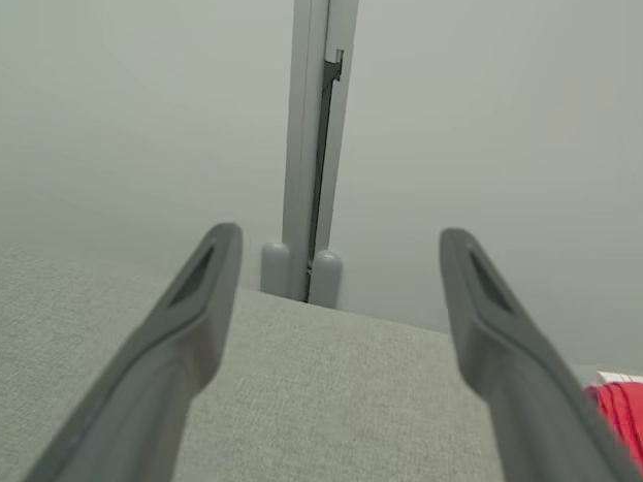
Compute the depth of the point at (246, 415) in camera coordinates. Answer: around 28 cm
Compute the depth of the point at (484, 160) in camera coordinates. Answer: around 54 cm
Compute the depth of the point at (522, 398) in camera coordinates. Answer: around 7 cm
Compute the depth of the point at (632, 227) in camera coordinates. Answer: around 53 cm
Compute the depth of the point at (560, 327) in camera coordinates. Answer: around 62 cm
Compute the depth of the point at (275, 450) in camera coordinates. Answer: around 26 cm
